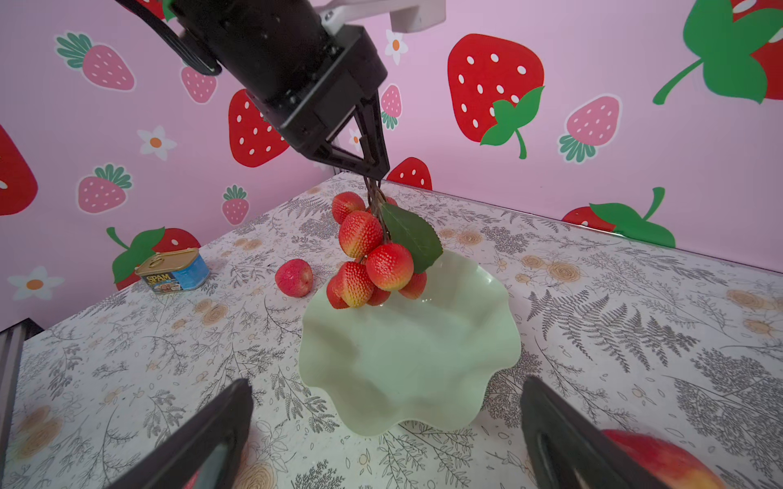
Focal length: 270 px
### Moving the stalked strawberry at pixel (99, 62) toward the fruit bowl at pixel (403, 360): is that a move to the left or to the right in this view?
Right.

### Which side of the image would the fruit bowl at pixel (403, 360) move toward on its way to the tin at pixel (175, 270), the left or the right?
Left.

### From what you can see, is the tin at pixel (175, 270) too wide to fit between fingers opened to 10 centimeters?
No.

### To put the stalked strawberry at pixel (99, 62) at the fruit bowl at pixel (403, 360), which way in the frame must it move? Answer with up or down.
Down.

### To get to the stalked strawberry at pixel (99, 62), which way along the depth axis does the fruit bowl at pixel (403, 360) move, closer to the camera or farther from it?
Farther.

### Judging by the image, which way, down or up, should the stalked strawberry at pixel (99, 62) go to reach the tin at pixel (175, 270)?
Down.

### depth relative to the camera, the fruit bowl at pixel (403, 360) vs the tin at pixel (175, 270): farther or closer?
Closer.

